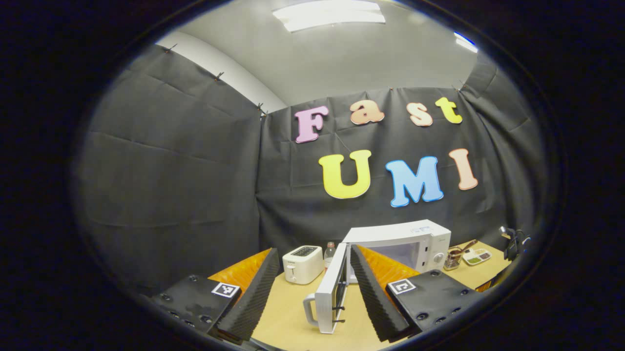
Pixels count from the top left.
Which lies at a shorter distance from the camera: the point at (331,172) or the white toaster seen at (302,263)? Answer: The white toaster seen at (302,263)
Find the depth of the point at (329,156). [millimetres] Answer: 1055 mm
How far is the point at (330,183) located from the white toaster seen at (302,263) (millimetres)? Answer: 580 mm
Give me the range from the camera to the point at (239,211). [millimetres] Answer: 932 mm
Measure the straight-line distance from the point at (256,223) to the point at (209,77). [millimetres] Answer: 1389 mm
